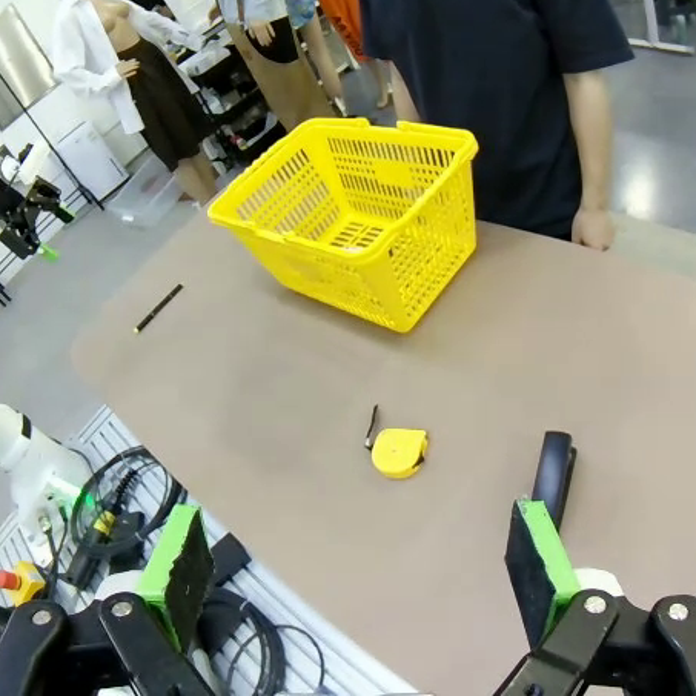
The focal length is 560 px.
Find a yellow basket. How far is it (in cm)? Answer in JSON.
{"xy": [355, 211], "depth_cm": 97.0}
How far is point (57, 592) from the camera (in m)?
0.856
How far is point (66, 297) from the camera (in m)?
3.278
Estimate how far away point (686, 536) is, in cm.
46.1
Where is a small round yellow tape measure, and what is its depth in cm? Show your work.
Location: (397, 454)
Endpoints: (372, 454), (424, 454)
Apparent span = 424 - 372 = 52 px
Real span ~ 6.2 cm
Depth = focal length * real span / apparent span = 560 * 6.2 / 52 = 66.8 cm
